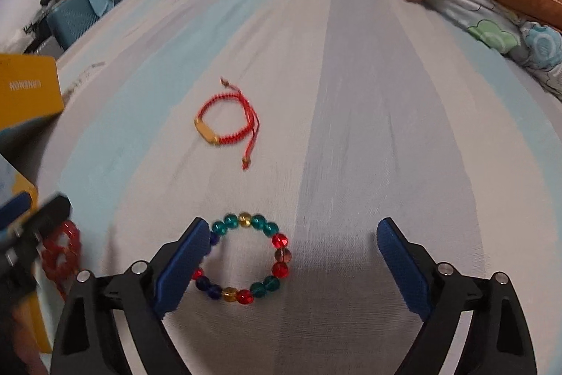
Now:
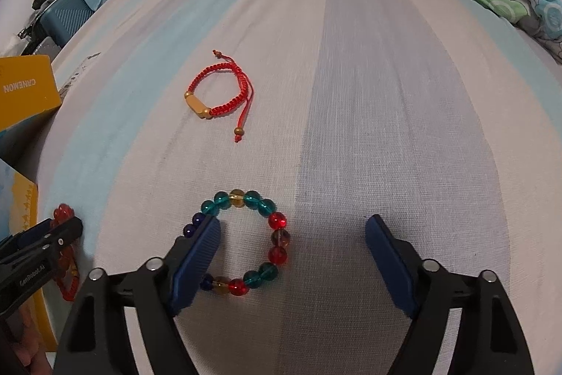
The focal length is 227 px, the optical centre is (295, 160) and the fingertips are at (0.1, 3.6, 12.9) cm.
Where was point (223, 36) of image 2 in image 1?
[230, 62]
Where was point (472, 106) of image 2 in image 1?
[454, 141]
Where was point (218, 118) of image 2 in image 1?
[226, 146]
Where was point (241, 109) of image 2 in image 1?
[248, 139]
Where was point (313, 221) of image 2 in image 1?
[310, 241]
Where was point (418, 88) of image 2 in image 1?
[406, 125]
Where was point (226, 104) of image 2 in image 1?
[234, 133]
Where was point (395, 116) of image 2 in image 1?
[384, 151]
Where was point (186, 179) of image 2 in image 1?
[196, 199]
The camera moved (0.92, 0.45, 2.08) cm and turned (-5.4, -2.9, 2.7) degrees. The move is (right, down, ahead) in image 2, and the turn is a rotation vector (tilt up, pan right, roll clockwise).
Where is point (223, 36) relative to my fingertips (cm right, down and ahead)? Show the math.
Same point in image 1: (230, 62)
Lens distortion: too large to triangulate
Depth ≈ 23.3 cm
Right of the camera ≈ -8.6 cm
Down from the camera ≈ -14.9 cm
Offset = (right, down, depth) - fingertips = (-8.6, -14.9, 23.3) - (0.1, 3.6, 12.9) = (-8.7, -18.5, 10.4) cm
Between the fingers? no
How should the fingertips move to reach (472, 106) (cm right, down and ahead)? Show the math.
Same point in image 1: (454, 141)
Lens distortion: too large to triangulate
Depth ≈ 15.1 cm
Right of the camera ≈ 15.6 cm
Down from the camera ≈ -4.8 cm
Offset = (right, down, depth) - fingertips = (15.6, -4.8, 15.1) - (0.1, 3.6, 12.9) = (15.5, -8.4, 2.2) cm
Between the fingers? no
